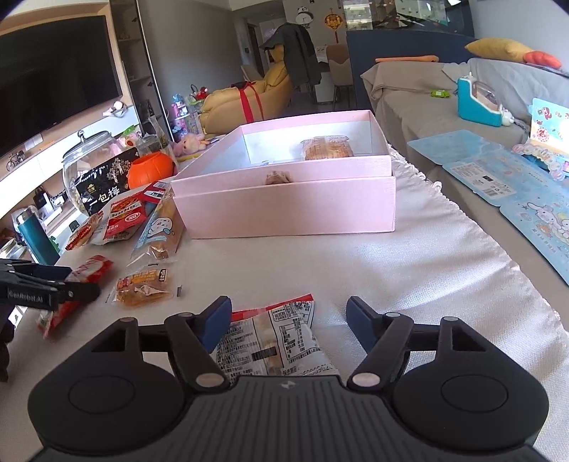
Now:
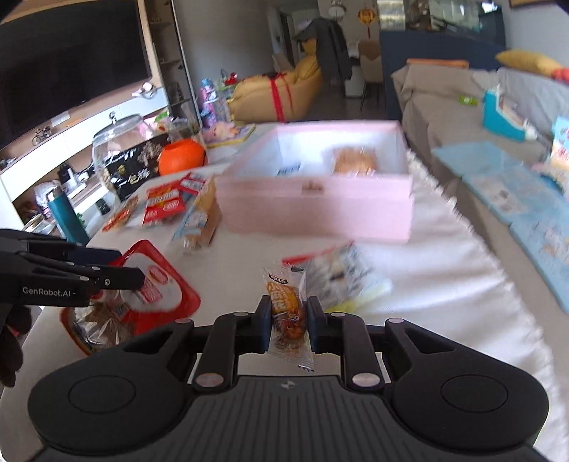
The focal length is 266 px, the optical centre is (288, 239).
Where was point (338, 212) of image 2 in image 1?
[310, 203]
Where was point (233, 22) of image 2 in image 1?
[201, 36]
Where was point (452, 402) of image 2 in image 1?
on the gripper
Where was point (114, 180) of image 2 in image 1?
[84, 199]
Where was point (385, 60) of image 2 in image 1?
[354, 62]
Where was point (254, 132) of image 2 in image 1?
hidden
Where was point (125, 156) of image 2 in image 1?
[94, 174]
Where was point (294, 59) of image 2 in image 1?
[264, 69]
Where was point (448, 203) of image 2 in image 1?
[434, 185]
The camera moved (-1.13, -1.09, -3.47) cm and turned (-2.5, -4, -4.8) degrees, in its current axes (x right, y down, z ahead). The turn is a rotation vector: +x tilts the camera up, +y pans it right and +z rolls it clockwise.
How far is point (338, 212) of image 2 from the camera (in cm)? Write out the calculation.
In image 1: (310, 203)
Lens distortion: small
With the camera's turn undone = (310, 203) rotated by (2.5, 4, 4.8) degrees = (333, 194)
Disparity in y = 194 - 212 = -18 px
Pixels from centre = 194 - 239 = -45 px
Depth = (focal length × move down - pixels from centre × move ahead) / disparity = (266 × (-1.09) - (-45) × (-3.47)) / (-18) = (-289.94 - 156.15) / (-18) = -446.09 / (-18) = 24.8 cm
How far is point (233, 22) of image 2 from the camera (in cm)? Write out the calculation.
In image 1: (201, 36)
Lens distortion: too large to triangulate
Depth ≈ 302.5 cm
